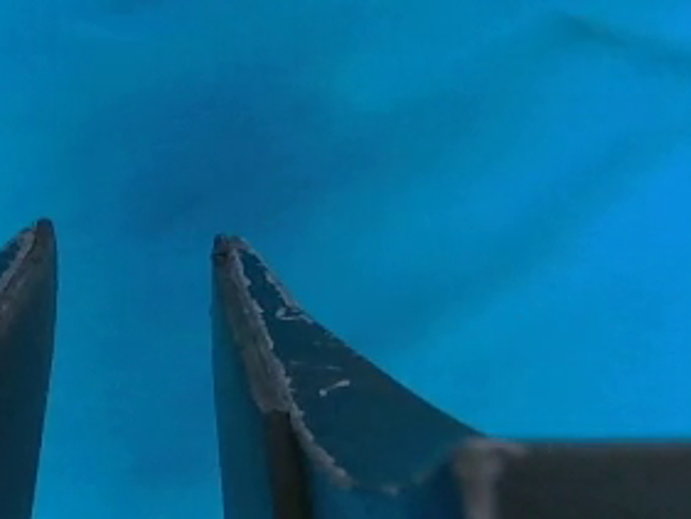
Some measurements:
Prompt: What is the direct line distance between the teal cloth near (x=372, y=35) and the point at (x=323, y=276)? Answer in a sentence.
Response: The distance is about 2.1 inches.

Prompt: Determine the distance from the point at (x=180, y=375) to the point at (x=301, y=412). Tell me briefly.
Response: Somewhere around 5.4 inches.

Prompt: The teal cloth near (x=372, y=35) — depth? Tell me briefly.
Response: 8.0 inches or so.

